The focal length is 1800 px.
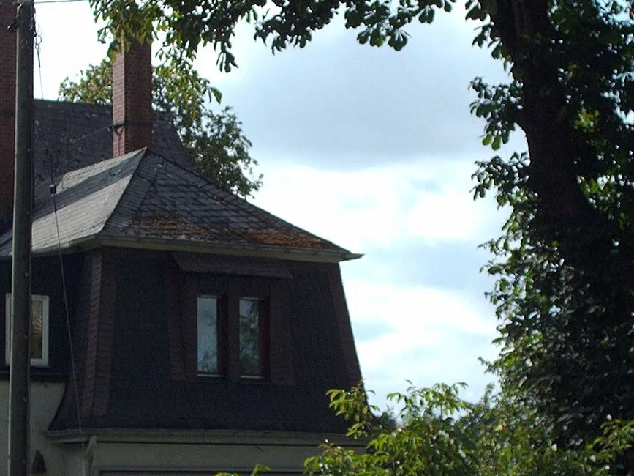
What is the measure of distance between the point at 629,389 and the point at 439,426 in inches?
376

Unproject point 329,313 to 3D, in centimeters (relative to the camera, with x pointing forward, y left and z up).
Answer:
(3558, -24, -150)

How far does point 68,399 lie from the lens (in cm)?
3281

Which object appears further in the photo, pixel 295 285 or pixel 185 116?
pixel 185 116

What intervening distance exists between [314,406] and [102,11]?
12.9 meters

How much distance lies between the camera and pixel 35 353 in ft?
108

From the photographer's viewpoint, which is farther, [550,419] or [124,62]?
[124,62]

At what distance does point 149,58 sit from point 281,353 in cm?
933

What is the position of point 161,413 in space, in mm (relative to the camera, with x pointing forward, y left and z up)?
(32465, 2817, -3166)

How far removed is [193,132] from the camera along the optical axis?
57578 mm

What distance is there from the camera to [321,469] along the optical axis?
1268cm

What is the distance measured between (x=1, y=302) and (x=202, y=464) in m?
4.73

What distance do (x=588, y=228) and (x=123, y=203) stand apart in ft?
45.8

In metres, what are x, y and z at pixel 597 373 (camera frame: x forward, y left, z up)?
(21.85, -3.38, -1.64)

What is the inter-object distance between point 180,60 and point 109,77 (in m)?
31.8

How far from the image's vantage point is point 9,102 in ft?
125

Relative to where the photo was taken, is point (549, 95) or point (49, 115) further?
point (49, 115)

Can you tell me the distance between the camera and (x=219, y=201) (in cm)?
3576

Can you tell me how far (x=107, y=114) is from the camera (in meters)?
42.9

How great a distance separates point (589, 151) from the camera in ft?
73.8

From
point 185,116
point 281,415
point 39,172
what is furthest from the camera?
point 185,116

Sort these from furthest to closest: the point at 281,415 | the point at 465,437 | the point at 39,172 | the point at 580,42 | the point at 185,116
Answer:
the point at 185,116 → the point at 39,172 → the point at 281,415 → the point at 580,42 → the point at 465,437

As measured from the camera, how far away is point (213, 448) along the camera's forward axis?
33.2 metres
